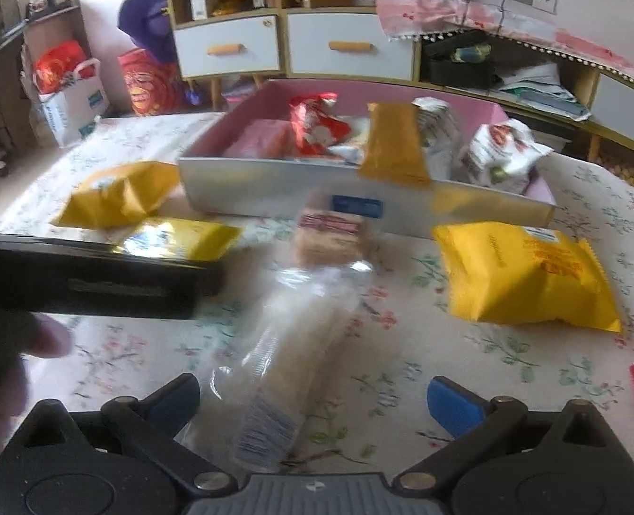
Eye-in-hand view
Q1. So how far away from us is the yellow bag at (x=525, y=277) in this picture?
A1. roughly 148 mm

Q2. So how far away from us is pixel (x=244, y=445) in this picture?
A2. roughly 110 mm

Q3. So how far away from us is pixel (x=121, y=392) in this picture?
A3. roughly 154 mm

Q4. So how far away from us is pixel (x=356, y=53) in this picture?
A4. roughly 879 mm

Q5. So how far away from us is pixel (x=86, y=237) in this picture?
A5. roughly 254 mm

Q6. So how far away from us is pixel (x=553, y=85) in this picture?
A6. roughly 767 mm

